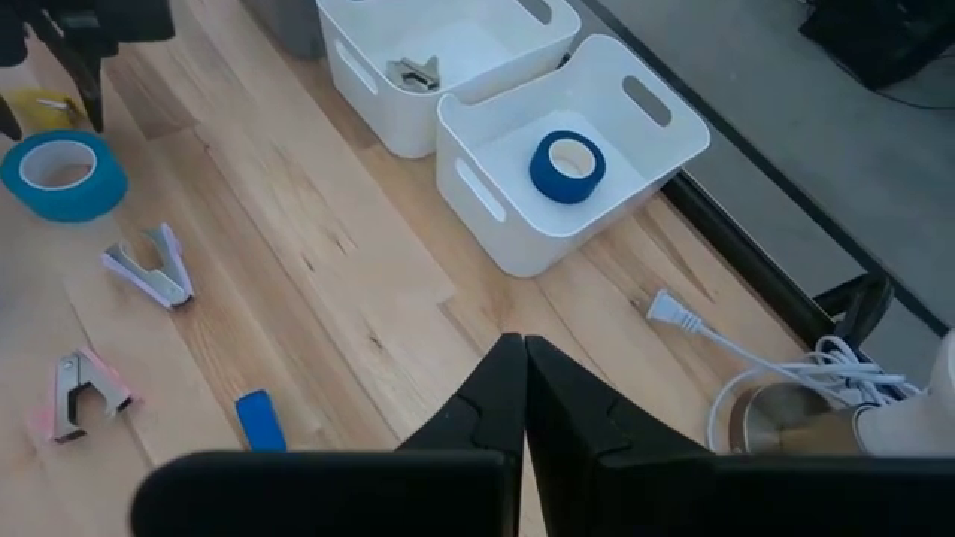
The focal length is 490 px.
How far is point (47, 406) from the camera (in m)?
0.280
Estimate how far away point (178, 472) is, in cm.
3.4
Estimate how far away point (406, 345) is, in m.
0.342
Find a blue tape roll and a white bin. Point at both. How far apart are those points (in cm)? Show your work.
Blue tape roll: pixel (54, 149), depth ≈ 32.9 cm
White bin: pixel (528, 228), depth ≈ 31.8 cm
Offset in the image plane ≈ 32.7 cm
Depth offset = 32.9 - 31.8 = 1.1 cm
Distance = √(offset in the image plane² + depth offset²) = √(32.7² + 1.1²) = 32.7 cm
